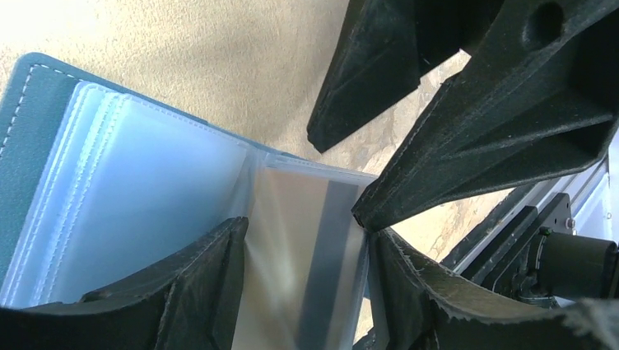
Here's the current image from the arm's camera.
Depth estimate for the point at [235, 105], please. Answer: 15.6 cm.
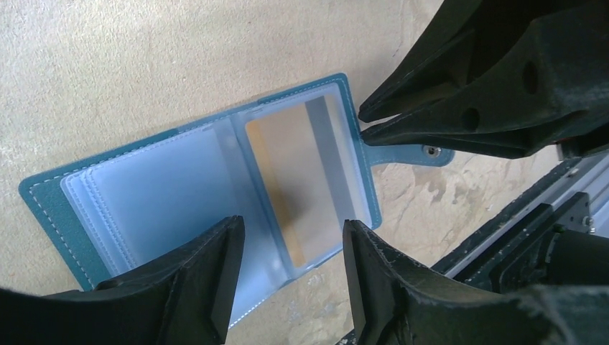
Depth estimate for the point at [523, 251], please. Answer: 30.7 cm.
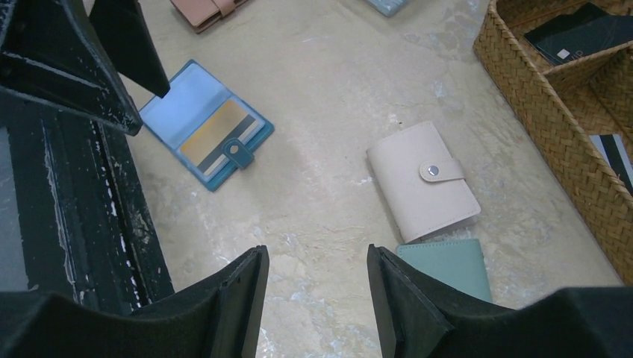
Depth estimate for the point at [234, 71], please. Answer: 41.6 cm.
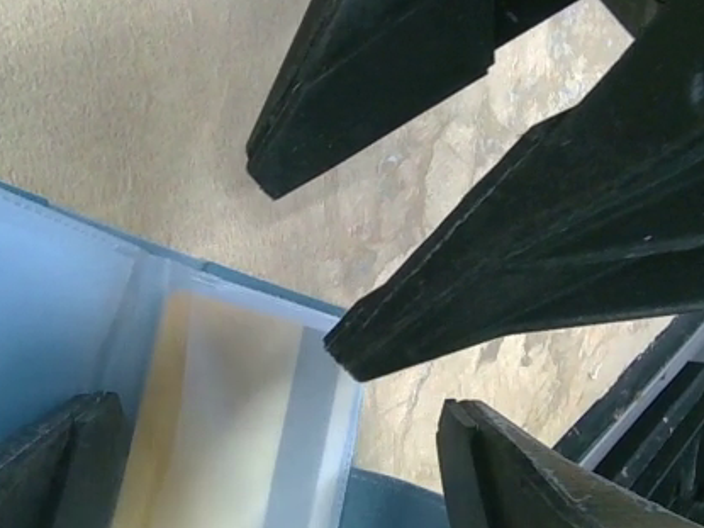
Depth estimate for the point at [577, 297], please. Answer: 12.5 cm.
